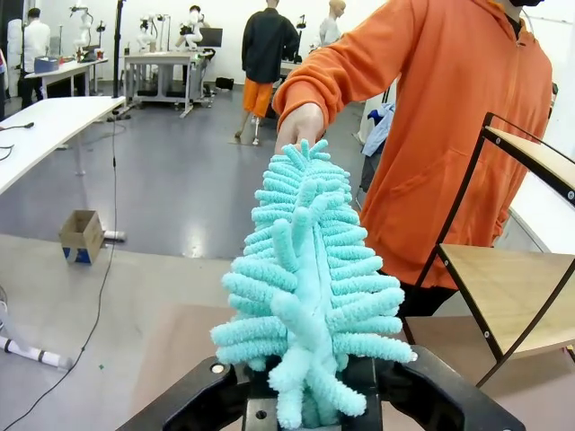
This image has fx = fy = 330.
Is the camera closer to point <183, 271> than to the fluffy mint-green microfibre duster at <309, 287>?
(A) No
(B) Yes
A

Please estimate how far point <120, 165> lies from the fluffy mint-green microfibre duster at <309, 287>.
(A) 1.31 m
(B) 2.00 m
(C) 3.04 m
C

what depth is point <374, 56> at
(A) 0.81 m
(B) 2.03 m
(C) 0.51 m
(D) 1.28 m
C

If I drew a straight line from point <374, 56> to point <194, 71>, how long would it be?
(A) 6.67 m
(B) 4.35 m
B

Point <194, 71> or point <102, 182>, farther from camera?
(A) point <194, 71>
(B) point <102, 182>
A

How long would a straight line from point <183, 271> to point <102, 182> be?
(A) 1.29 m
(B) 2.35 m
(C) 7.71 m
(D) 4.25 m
A

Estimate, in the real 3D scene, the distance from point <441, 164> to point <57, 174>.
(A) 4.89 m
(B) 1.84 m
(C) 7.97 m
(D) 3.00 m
D

